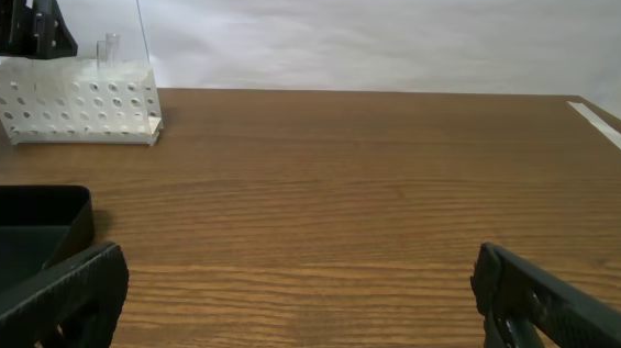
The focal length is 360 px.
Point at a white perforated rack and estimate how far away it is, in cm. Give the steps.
Position in the image: (64, 101)
Edge pixels: (71, 142), (72, 59)
Span in the image = √((72 - 71)² + (142 - 59)²) = 83 px
Real span ≈ 10.4 cm
Distance = focal length × real span / span in the image = 360 × 10.4 / 83 = 45.1 cm
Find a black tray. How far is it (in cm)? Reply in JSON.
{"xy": [30, 221], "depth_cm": 33.1}
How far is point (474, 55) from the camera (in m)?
0.610
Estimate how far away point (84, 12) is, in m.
0.549
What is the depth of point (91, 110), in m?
0.437
